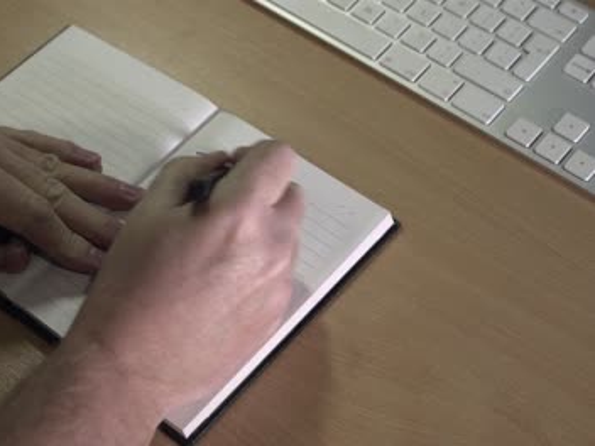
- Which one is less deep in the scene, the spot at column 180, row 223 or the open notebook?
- The spot at column 180, row 223.
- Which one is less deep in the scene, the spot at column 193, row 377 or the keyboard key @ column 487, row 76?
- The spot at column 193, row 377.
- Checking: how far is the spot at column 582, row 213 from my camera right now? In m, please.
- 0.714 m.
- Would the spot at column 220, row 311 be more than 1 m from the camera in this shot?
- No.
